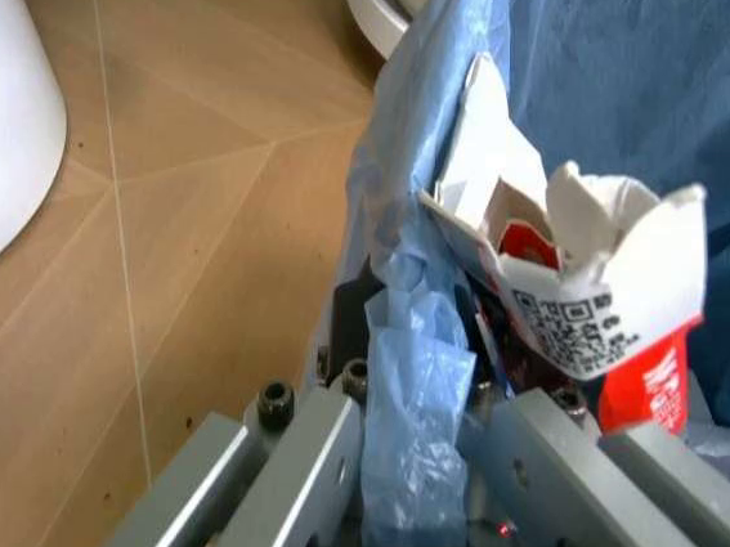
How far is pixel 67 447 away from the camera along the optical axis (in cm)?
39.0

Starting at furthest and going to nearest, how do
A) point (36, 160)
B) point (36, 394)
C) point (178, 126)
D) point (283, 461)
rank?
point (178, 126) → point (36, 160) → point (36, 394) → point (283, 461)

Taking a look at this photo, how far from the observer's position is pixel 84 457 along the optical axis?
390mm

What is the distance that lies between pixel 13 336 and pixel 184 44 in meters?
0.377

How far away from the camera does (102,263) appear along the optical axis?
46.7cm

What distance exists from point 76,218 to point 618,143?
0.541 meters

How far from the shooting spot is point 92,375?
0.419m

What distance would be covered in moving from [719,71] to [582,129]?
4.8 cm

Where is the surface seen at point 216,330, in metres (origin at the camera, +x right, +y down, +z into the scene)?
(-0.164, 0.047, 0.459)

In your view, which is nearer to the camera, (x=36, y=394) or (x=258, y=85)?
(x=36, y=394)

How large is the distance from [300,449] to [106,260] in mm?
484

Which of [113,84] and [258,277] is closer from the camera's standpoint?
[258,277]

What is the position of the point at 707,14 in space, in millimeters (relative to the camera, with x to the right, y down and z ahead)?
(126, -71, 154)

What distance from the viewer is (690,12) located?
0.155 m

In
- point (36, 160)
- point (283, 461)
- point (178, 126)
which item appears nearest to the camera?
point (283, 461)

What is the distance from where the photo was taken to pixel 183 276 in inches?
18.76

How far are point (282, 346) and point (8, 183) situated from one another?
0.311 meters

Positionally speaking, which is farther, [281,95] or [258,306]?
[281,95]

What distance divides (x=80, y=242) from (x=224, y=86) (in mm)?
250

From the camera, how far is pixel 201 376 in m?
0.437

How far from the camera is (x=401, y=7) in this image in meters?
0.555

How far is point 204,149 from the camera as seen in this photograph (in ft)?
1.807

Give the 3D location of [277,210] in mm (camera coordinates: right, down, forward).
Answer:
(-112, -60, 532)
